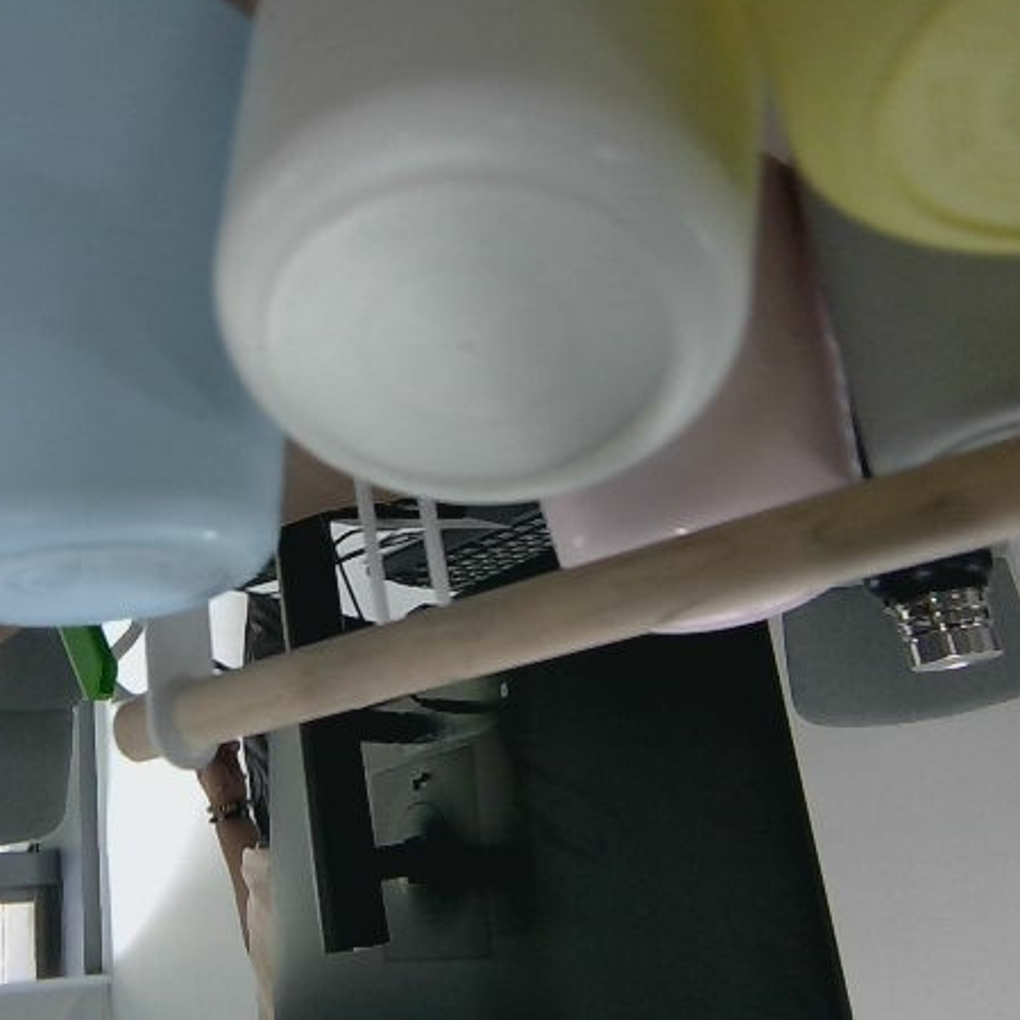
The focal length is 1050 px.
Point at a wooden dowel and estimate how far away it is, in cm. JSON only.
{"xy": [1012, 488], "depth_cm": 13.6}
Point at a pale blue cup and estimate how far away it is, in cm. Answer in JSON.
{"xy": [78, 463], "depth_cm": 13.1}
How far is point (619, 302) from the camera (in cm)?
10.5
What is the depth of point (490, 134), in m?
0.093
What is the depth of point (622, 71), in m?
0.095
